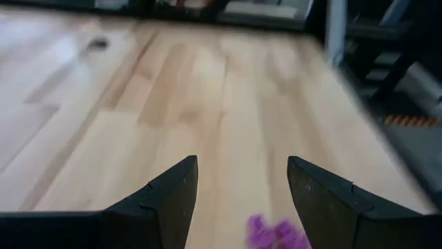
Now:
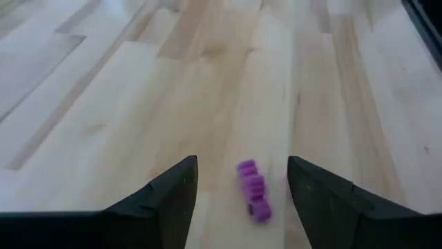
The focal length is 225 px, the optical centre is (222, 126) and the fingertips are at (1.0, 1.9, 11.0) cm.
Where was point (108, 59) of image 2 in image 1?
[88, 128]
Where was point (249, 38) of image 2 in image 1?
[221, 102]
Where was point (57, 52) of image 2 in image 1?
[32, 122]
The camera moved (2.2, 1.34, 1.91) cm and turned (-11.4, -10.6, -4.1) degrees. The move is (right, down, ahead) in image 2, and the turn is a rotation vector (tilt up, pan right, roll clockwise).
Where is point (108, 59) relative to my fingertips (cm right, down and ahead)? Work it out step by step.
Same point in image 1: (88, 128)
Lens distortion: small
With the camera's turn undone = (88, 128) rotated by (11.4, 10.6, 4.1) degrees = (139, 77)
Disparity in x = 139 - 108 = 31 px
Pixels from centre = 139 - 222 = -83 px
Depth = (focal length · move right - pixels from centre · move ahead) / disparity = (225 · 2.2 - (-83) · 1.91) / 31 = (495 - (-158.53)) / 31 = 653.53 / 31 = 21.1 cm
Right of the camera = (x - centre x) · depth / focal length = (108 - 222) · 21.1 / 225 = -10.7 cm
Down from the camera = (y - centre y) · depth / focal length = (59 - 126) · 21.1 / 225 = -6.3 cm
From the fingertips = (right, down, depth) - fingertips = (-10.7, -6.3, 21.1) - (1.0, 1.9, 11.0) = (-11.7, -8.2, 10.1) cm
Between the fingers? no
